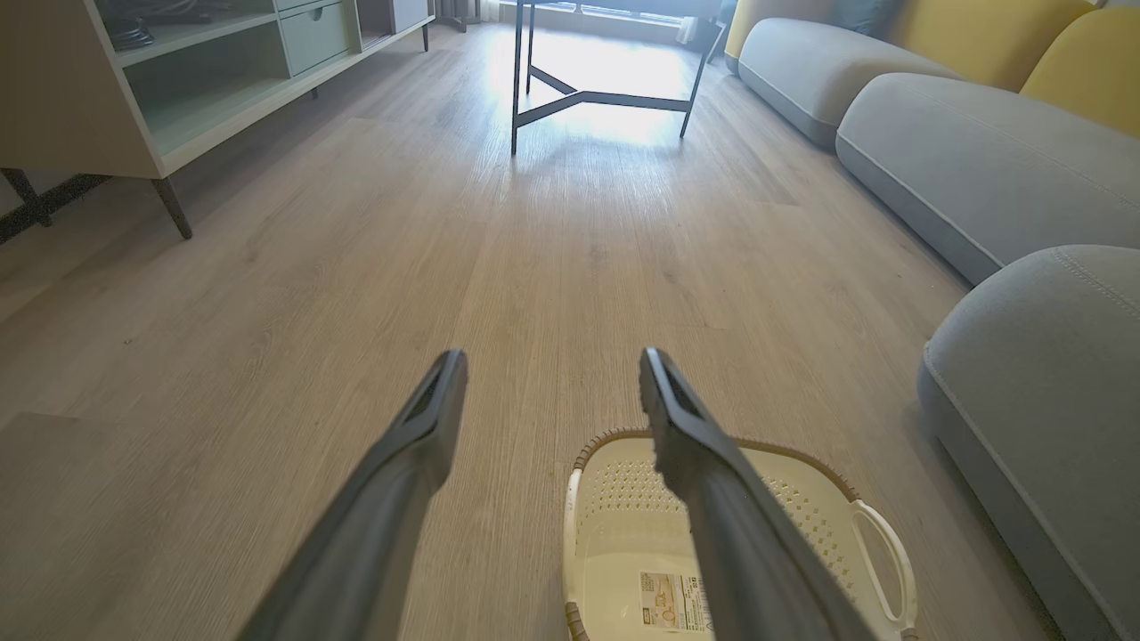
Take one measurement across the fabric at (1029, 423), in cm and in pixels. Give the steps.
Real size ≈ 39.8 cm
Endpoints: (1029, 255), (1029, 579)
Apparent size = 579 - 255 = 324 px
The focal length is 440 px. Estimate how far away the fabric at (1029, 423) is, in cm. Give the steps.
Depth = focal length * real size / apparent size = 440 * 39.8 / 324 = 54.0 cm
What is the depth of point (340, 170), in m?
1.161
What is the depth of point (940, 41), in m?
1.686
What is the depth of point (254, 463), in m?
0.557
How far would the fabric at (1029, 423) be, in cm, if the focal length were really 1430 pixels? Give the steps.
Depth = focal length * real size / apparent size = 1430 * 39.8 / 324 = 175.7 cm
